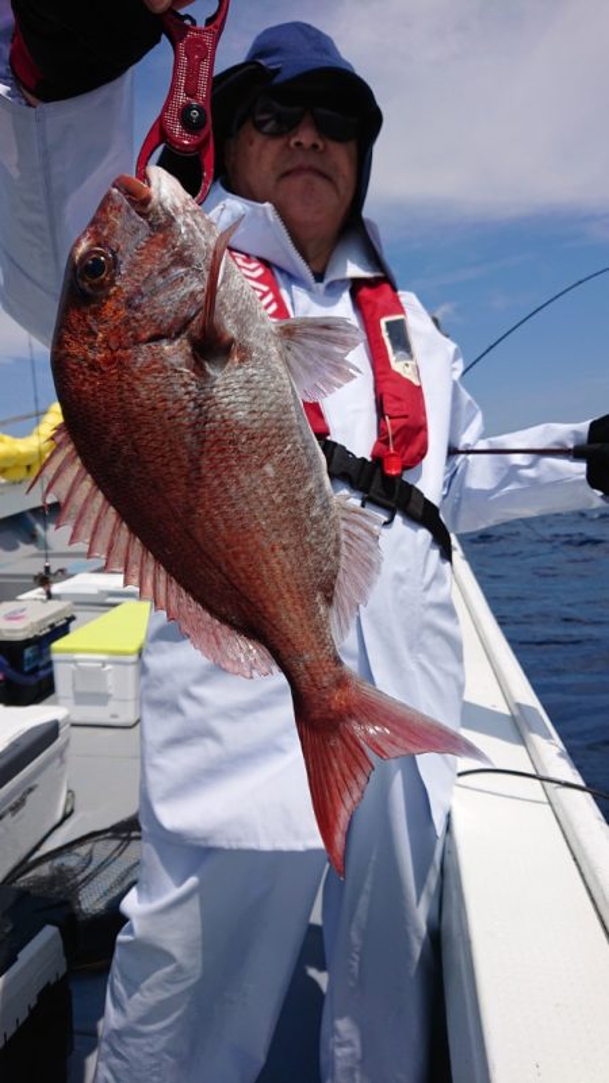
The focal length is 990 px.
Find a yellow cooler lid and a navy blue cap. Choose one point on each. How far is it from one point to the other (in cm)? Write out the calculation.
Yellow cooler lid: pixel (108, 632), depth ≈ 250.4 cm
Navy blue cap: pixel (297, 70), depth ≈ 131.9 cm
Gap across the image ≈ 98.5 cm
Depth gap = 250.4 - 131.9 = 118.5 cm
Total distance = sqrt(gap across the image^2 + depth gap^2) = sqrt(98.5^2 + 118.5^2) = 154.1 cm
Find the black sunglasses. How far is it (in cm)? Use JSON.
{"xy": [294, 114], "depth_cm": 132.9}
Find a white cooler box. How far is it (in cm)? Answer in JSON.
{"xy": [103, 667], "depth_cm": 239.9}
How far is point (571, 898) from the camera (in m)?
1.317
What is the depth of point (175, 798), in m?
1.266
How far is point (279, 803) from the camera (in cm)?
125.3
